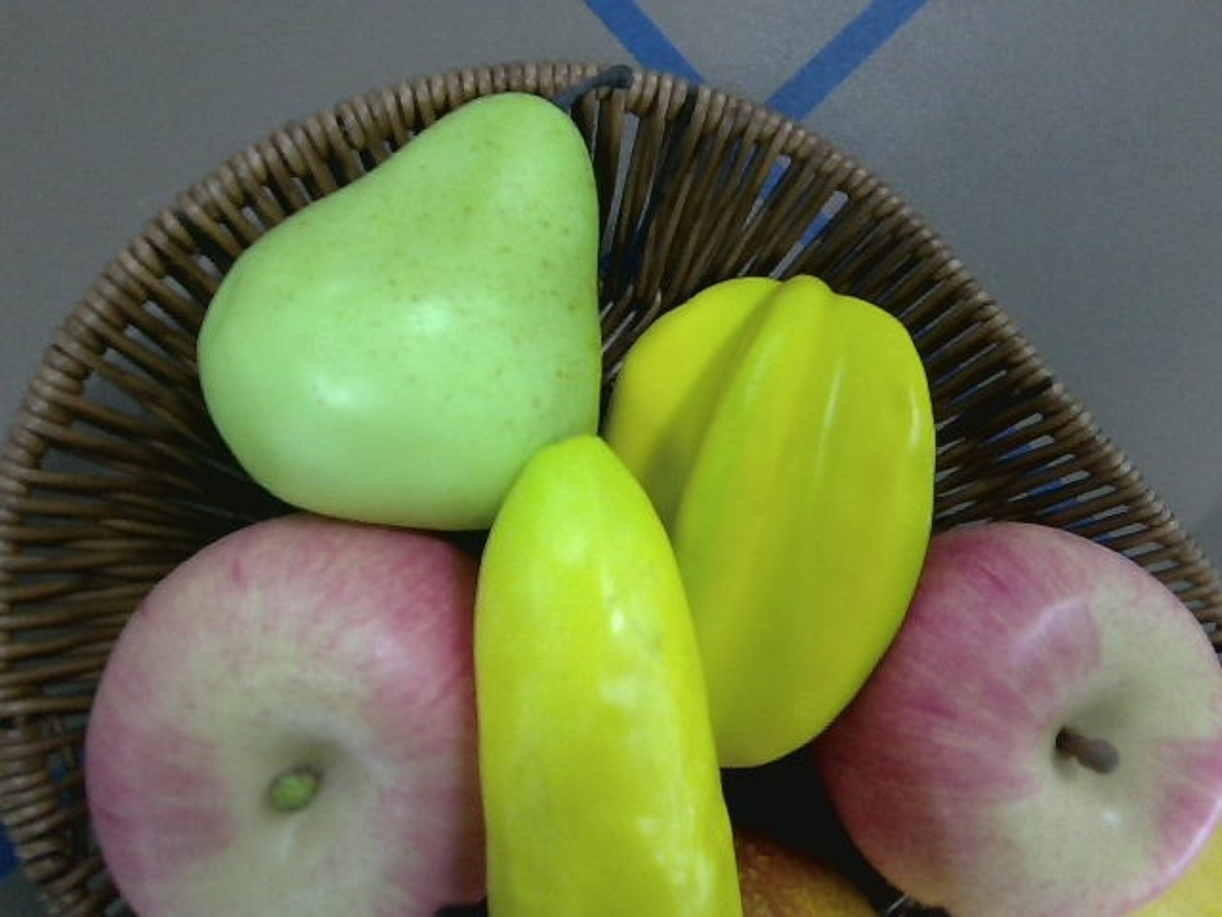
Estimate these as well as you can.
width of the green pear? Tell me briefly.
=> For the green pear, the width is 7.8 cm.
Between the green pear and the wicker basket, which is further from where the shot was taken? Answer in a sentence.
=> In this photo, of the wicker basket and the green pear, the more distant one is the wicker basket.
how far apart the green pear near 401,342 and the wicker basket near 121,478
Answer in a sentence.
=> The actual distance between the green pear near 401,342 and the wicker basket near 121,478 is close to 8.7 cm.
